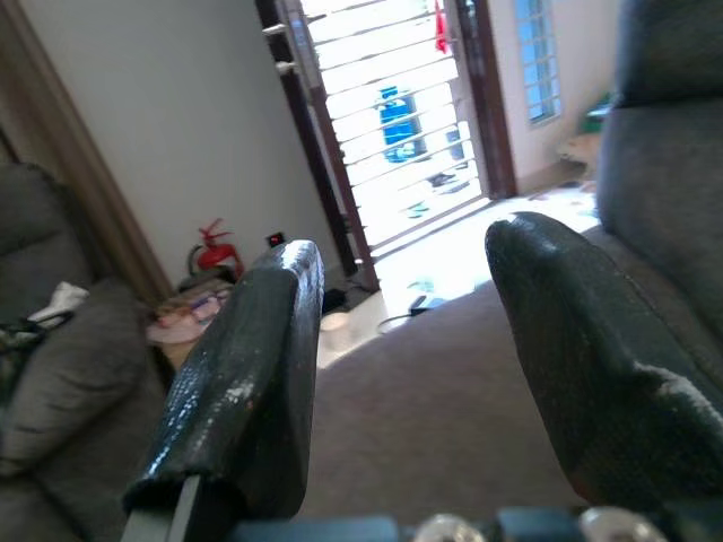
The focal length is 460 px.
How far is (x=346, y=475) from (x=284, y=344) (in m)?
0.411

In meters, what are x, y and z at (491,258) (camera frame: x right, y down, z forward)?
(0.030, -0.002, 0.103)

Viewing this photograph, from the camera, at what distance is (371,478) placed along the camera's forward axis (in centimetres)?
42.4

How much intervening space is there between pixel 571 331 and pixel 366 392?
0.448m

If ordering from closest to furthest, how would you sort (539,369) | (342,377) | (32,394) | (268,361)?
(268,361) → (539,369) → (342,377) → (32,394)

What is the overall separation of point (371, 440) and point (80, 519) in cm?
71.8

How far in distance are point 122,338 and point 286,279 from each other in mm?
918

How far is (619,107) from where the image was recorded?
64.4 centimetres

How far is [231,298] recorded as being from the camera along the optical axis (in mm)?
71

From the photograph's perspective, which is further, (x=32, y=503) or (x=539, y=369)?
(x=32, y=503)

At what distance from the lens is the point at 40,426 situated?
2.530 ft

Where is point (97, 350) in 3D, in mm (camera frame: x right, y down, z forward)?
(-475, 152, 827)

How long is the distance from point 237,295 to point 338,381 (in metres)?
0.475

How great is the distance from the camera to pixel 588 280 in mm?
67

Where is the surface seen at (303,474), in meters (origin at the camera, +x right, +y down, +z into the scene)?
(-0.009, 0.032, 0.070)

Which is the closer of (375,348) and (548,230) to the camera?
(548,230)

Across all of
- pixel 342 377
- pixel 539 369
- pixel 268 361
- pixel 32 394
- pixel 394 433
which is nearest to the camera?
pixel 268 361

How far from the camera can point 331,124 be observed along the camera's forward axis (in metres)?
1.042

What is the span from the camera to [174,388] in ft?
0.197

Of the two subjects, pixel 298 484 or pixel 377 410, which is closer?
pixel 298 484

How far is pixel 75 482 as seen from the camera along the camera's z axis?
2.709ft

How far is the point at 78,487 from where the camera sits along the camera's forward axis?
0.830 meters
